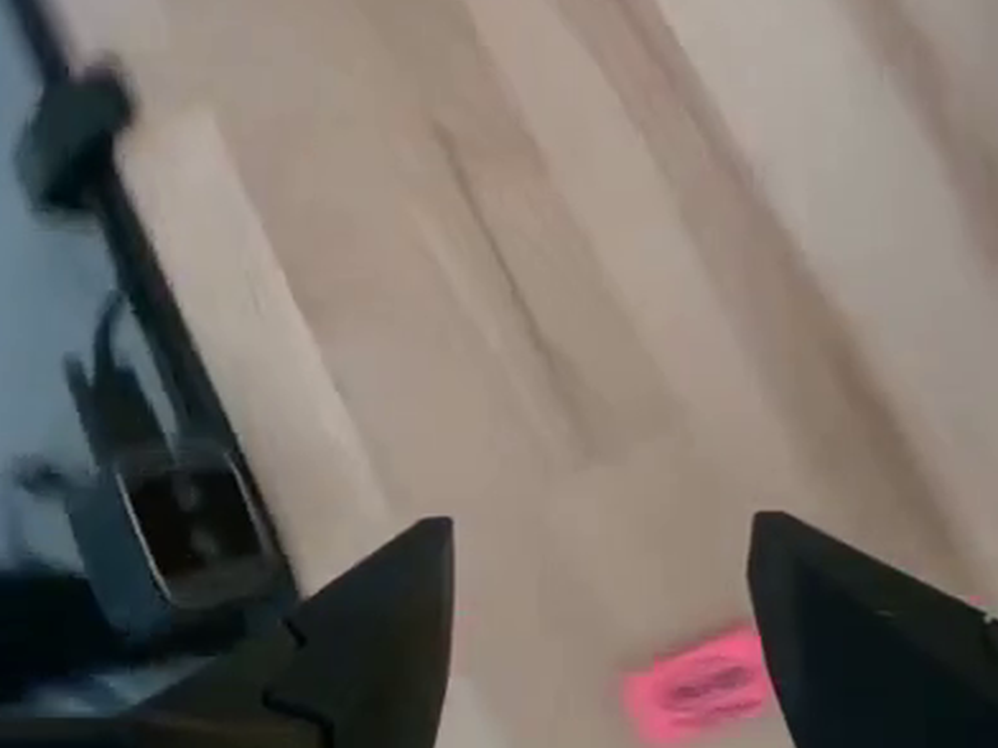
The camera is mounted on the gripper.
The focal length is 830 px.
On the wrist cam picture, the pink eraser at (698, 690) is away from where the fingers aim, vertically, by 9.0 cm down.
The lateral shift required before the jaws line up with the pink eraser at (698, 690) is 3.6 cm to the right.
Projected onto the approach axis, the distance from the fingertips to the pink eraser at (698, 690) comes to 8.1 cm.
